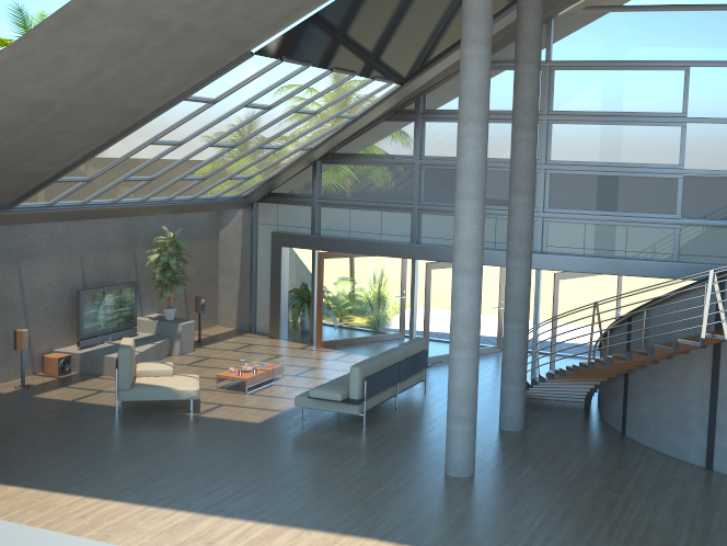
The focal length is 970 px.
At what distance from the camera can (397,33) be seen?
14423 millimetres

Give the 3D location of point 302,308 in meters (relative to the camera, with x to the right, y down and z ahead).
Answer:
(-1.36, 0.80, 21.91)

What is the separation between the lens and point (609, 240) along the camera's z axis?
17.3 m

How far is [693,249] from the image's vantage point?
16.8m

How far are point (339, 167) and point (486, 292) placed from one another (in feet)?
12.9

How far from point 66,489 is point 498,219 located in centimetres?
960

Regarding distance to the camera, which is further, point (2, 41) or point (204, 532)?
point (2, 41)

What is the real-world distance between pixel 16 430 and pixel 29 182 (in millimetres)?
3486

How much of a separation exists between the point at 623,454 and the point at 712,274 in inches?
132

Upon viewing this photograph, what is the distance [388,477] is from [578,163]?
25.7 feet

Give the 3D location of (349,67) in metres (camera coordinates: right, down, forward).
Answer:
(-0.21, -3.18, 15.04)

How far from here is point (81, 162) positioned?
14051mm

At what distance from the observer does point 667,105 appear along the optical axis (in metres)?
16.7

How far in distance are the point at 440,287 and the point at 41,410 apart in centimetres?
758

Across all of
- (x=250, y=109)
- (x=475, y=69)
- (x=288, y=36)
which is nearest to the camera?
(x=475, y=69)

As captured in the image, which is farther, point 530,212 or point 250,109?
point 250,109

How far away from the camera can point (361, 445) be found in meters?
13.4

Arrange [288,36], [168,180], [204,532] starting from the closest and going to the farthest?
[204,532]
[288,36]
[168,180]

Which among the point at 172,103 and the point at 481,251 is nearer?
the point at 481,251

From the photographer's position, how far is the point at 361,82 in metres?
16.1

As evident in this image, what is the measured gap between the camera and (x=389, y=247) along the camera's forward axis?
19.0 metres

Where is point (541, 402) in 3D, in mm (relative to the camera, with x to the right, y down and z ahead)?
(2931, 2137, 15888)

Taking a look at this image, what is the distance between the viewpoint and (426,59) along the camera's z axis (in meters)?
16.4
